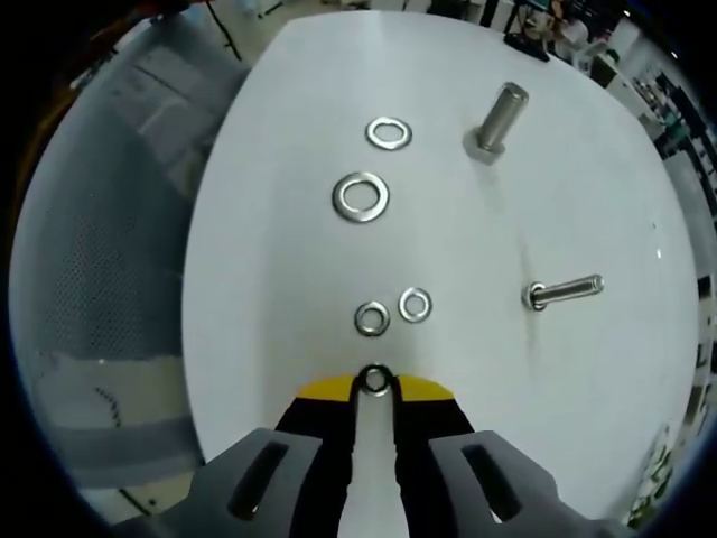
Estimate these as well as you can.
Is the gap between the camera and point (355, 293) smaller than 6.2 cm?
No.
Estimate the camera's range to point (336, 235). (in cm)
Approximately 13.7 cm.
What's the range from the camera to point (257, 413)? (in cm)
Approximately 11.6 cm.
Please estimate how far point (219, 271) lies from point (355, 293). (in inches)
Approximately 3.6 in.
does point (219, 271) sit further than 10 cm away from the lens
Yes.
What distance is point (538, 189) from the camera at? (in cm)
Approximately 14.5 cm.
